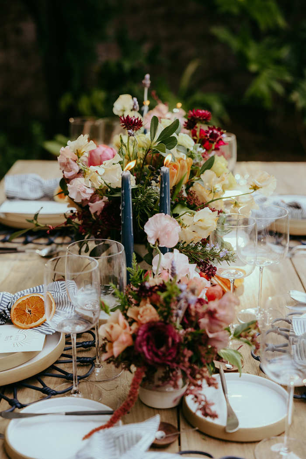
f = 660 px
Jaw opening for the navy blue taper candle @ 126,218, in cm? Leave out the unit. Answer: 2
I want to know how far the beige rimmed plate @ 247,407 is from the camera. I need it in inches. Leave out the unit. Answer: 40
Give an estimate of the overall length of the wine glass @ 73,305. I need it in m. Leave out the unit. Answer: 0.21
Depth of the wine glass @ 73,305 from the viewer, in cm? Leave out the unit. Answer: 103
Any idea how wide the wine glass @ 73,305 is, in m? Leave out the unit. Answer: 0.08
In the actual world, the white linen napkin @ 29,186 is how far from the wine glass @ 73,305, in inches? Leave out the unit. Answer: 37
